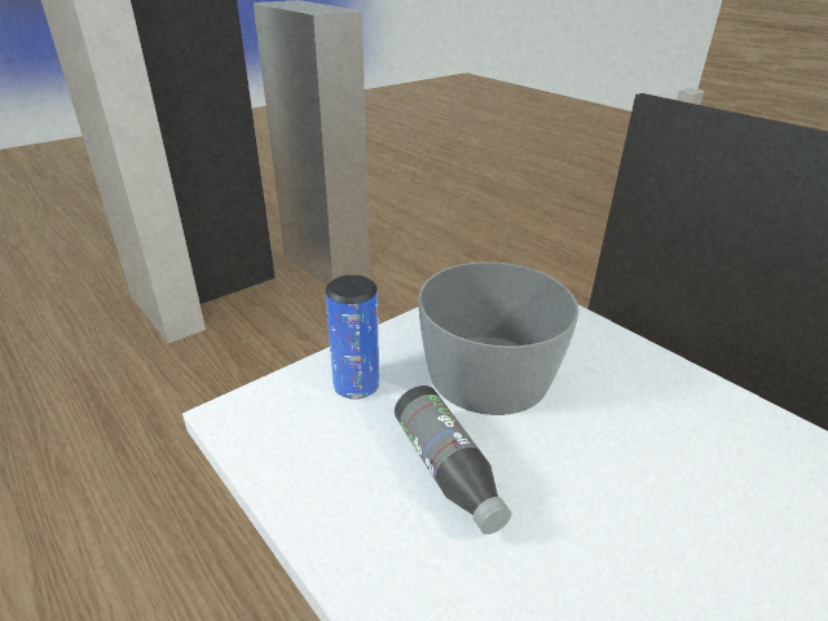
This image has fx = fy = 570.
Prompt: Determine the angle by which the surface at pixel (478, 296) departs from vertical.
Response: 8°.

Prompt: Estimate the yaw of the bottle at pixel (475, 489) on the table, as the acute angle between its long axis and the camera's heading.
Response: 26°.

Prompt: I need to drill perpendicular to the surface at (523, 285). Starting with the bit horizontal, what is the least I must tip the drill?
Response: 5°.

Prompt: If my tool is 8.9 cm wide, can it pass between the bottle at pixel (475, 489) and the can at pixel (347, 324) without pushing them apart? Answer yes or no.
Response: No.

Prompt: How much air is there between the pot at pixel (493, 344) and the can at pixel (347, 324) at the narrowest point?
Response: 4.5 cm.

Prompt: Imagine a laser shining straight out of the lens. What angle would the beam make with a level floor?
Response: 33°.

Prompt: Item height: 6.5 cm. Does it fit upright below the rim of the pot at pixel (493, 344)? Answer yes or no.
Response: Yes.

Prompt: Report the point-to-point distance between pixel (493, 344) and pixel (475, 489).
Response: 26.1 cm.

